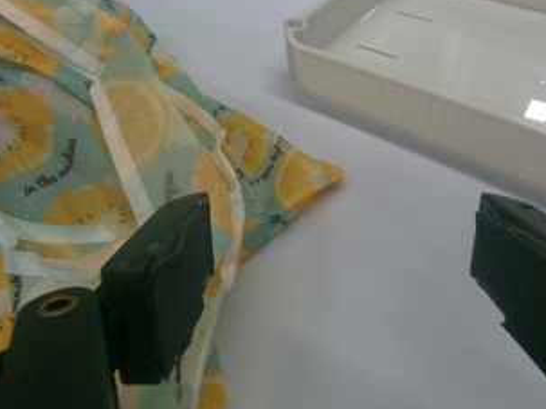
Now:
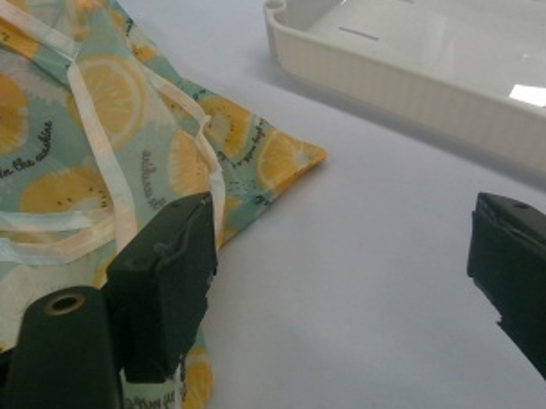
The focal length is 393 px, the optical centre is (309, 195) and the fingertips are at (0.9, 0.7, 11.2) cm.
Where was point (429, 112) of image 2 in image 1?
[445, 132]
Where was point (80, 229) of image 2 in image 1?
[103, 244]
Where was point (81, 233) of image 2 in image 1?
[104, 249]
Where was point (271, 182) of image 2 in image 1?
[288, 201]
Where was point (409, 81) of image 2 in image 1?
[426, 101]
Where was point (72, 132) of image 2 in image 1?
[95, 149]
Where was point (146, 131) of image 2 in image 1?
[170, 152]
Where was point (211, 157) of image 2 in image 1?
[230, 175]
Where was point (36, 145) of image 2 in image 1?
[60, 161]
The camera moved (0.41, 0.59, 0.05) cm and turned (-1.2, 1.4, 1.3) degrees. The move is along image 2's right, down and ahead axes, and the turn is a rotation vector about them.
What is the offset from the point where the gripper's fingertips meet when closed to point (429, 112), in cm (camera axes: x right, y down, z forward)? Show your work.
Same point in image 1: (445, 132)
Lens distortion: small
Without the rotation = (445, 132) rotated by (1.2, -1.4, -1.3) degrees = (433, 121)
Disparity in y = 121 − 112 = 9 px, too small to triangulate
Estimated depth ≈ 23.1 cm
Right of the camera = (x − centre x) × depth ÷ focal length = (429 − 309) × 23.1 ÷ 393 = 7.1 cm
Down from the camera = (y − centre y) × depth ÷ focal length = (112 − 195) × 23.1 ÷ 393 = -4.9 cm
Offset = (right, down, depth) − fingertips = (7.1, -4.9, 23.1) − (0.9, 0.7, 11.2) = (6.2, -5.6, 11.9) cm
Between the fingers? no
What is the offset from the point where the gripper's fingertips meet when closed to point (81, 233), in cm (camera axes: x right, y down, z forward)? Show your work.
Same point in image 1: (104, 249)
Lens distortion: small
Without the rotation = (104, 249) rotated by (1.2, -1.4, -1.3) degrees = (93, 246)
Disparity in y = 246 − 233 = 13 px
Pixels from centre = 246 − 195 = 51 px
Depth = (focal length × move down − pixels from centre × move ahead) ÷ disparity = (393 × 0.59 − 51 × 0.05) ÷ 13 = (231.87 − 2.55) ÷ 13 = 229.32 ÷ 13 = 17.6 cm
Right of the camera = (x − centre x) × depth ÷ focal length = (81 − 309) × 17.6 ÷ 393 = -10.2 cm
Down from the camera = (y − centre y) × depth ÷ focal length = (233 − 195) × 17.6 ÷ 393 = 1.7 cm
Offset = (right, down, depth) − fingertips = (-10.2, 1.7, 17.6) − (0.9, 0.7, 11.2) = (-11.1, 1.0, 6.4) cm
Between the fingers? no
